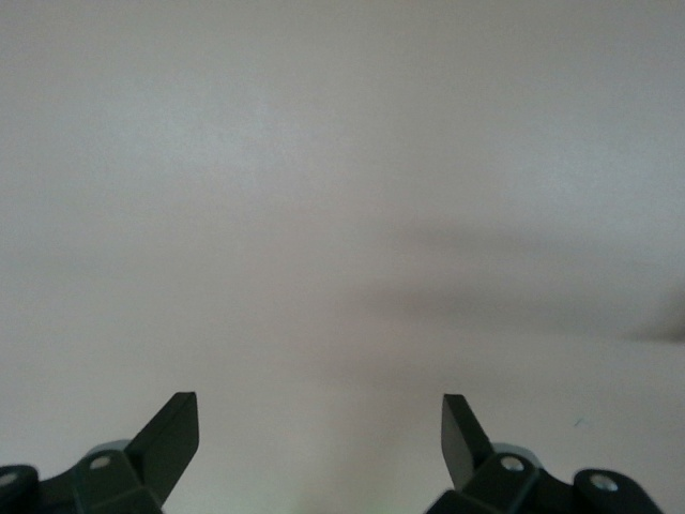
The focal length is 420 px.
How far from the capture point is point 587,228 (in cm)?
59.9

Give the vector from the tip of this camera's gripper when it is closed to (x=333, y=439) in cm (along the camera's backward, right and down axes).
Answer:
(-50.6, -1.0, 22.6)

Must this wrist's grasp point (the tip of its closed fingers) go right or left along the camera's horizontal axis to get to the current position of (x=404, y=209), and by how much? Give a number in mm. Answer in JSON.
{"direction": "right", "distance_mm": 94}

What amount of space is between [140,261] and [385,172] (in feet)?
1.259

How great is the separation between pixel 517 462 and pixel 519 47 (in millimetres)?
592

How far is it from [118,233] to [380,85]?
433 millimetres

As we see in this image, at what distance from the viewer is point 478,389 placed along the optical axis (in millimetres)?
649

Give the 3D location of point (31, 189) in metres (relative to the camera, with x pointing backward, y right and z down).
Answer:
(-0.595, -0.455, -0.105)

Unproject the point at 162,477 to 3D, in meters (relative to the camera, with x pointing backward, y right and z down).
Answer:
(-0.125, -0.056, 0.065)

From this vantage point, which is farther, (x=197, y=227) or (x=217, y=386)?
(x=217, y=386)

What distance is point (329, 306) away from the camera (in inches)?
24.62

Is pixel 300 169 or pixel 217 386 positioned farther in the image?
pixel 217 386

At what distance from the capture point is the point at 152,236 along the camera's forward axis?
60.6 centimetres

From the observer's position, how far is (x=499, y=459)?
0.104 meters

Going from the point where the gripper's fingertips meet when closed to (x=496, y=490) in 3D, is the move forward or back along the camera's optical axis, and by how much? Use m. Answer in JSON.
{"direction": "back", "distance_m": 0.069}

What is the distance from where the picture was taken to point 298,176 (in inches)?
23.15

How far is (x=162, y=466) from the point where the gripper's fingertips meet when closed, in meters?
0.060

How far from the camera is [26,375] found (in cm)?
65.2

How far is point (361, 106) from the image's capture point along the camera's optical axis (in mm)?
568

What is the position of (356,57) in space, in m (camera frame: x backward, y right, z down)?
(-0.555, 0.015, -0.275)

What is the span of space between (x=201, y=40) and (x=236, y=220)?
0.245 metres

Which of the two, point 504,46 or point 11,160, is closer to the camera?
point 504,46

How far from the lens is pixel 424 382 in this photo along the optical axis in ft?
2.126

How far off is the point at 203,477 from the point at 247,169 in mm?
509

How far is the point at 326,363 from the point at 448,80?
1.460 ft
